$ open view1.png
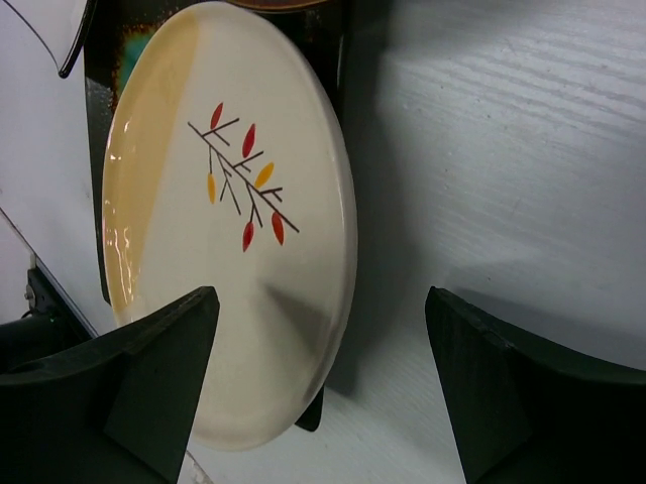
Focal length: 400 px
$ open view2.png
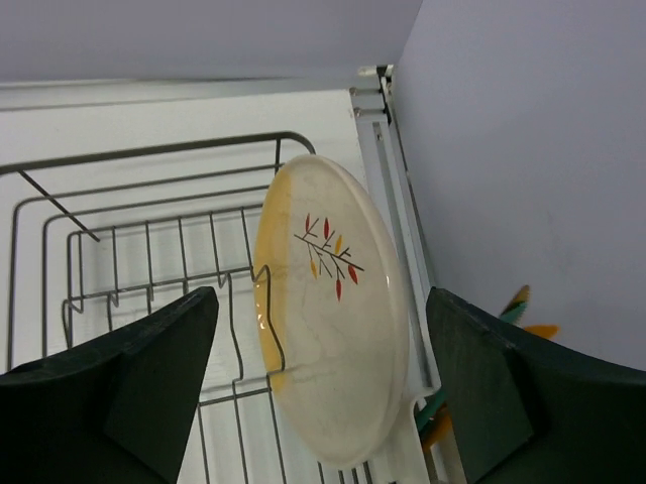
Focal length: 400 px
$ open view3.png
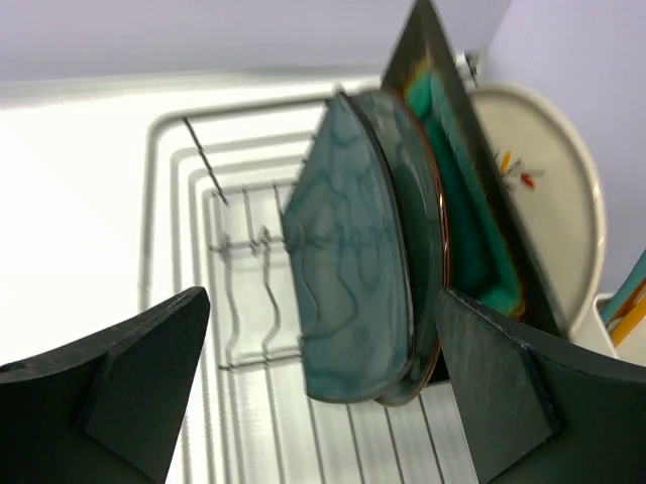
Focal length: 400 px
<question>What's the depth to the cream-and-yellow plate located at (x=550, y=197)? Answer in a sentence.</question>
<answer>The depth is 9.0 in.</answer>
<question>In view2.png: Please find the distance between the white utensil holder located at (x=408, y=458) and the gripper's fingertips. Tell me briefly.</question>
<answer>Roughly 5.8 in.</answer>
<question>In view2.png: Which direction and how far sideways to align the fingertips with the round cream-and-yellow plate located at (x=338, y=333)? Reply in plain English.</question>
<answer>Roughly 0.4 in to the right for the round cream-and-yellow plate located at (x=338, y=333).</answer>
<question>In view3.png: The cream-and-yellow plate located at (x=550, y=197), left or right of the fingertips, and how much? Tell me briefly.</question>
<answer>5.2 in to the right.</answer>
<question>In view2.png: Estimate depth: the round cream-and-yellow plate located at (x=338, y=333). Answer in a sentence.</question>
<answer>The camera is 9.5 in from the round cream-and-yellow plate located at (x=338, y=333).</answer>
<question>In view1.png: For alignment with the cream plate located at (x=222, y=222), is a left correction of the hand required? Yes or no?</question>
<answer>Yes</answer>
